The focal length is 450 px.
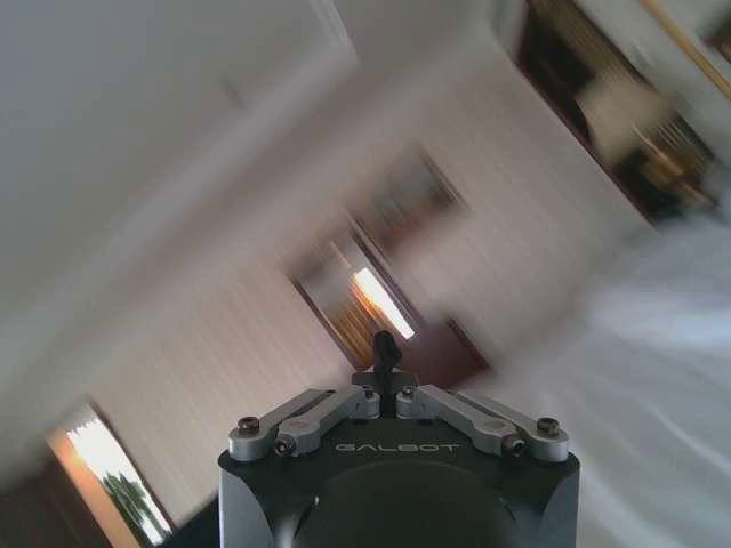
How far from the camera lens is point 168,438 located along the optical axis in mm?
3256

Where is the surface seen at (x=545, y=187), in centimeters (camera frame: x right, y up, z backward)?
(119.6, 58.3, -289.9)

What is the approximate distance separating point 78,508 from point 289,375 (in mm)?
2129

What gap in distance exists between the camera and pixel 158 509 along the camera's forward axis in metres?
3.279

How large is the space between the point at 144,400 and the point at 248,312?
3.437ft

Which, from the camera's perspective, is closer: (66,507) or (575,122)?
(575,122)

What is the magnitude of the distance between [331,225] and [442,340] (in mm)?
1087

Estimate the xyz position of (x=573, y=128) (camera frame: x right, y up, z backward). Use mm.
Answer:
(1363, 956, -2851)

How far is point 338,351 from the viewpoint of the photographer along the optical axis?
119.55 inches

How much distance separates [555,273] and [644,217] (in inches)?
24.62

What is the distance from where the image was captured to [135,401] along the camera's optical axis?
130.95 inches

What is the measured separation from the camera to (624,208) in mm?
2798

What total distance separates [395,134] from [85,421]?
3.188m

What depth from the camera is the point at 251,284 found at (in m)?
3.203

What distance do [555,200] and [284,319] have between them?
197.9 cm

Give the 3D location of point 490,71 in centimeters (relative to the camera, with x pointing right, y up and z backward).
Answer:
(85.6, 136.5, -294.5)

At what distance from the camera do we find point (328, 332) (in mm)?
3086

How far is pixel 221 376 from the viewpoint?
10.446ft

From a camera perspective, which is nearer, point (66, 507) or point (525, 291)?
point (525, 291)

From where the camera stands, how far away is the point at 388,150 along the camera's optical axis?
304.3cm
